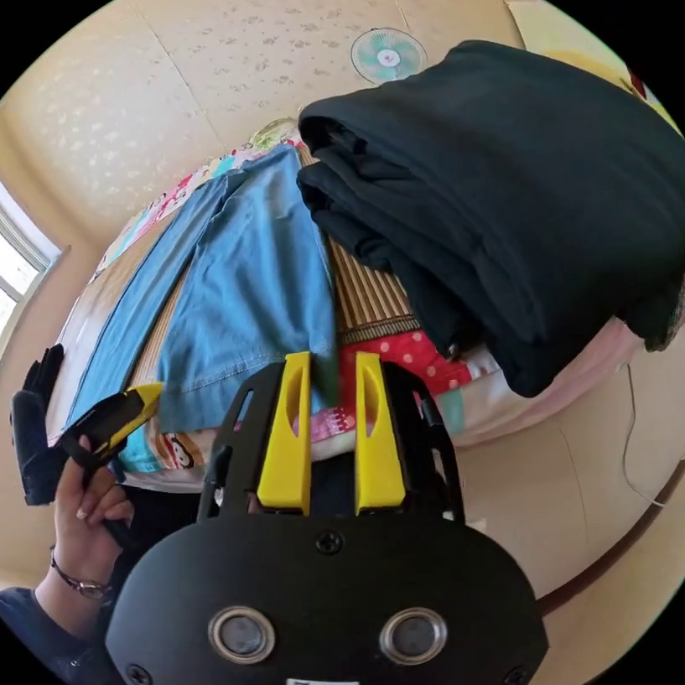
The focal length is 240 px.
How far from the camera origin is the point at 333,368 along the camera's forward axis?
0.161m

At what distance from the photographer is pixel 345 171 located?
17.3 centimetres

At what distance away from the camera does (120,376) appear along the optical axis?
0.772 feet

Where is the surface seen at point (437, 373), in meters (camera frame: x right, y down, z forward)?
(0.069, 0.022, 0.163)

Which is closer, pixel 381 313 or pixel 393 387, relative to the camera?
pixel 393 387

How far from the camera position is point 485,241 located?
9.2cm

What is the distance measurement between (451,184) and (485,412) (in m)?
0.162

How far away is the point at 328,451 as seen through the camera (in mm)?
175

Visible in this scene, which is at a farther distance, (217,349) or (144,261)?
(144,261)

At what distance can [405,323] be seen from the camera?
182mm

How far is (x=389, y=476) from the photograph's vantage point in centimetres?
6.3

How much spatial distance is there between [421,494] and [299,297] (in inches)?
7.29

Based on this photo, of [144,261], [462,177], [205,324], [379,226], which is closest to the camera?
[462,177]

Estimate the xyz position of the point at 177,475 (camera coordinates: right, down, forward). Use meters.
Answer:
(-0.188, 0.150, 0.199)

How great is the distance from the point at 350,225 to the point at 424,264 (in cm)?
11.2

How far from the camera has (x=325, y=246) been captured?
248 millimetres

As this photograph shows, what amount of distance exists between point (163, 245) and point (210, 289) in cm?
38.7

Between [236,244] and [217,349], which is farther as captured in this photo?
[236,244]

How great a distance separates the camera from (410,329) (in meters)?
0.180

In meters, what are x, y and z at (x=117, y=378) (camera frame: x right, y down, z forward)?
(-0.317, 0.044, 0.235)

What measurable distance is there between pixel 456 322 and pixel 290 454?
125 millimetres

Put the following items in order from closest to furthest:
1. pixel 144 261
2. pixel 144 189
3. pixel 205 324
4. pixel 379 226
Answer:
pixel 379 226 < pixel 205 324 < pixel 144 261 < pixel 144 189

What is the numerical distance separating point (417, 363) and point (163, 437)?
0.828 feet
